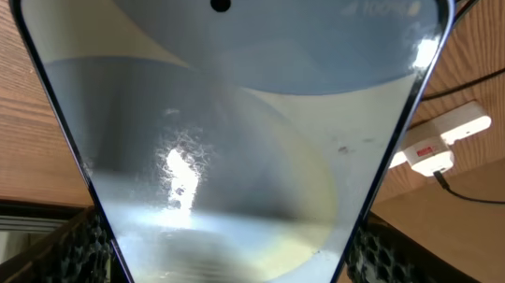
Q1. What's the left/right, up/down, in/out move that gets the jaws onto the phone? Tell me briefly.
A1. Approximately 0.0 in right, 2.1 in up and 0.5 in back.

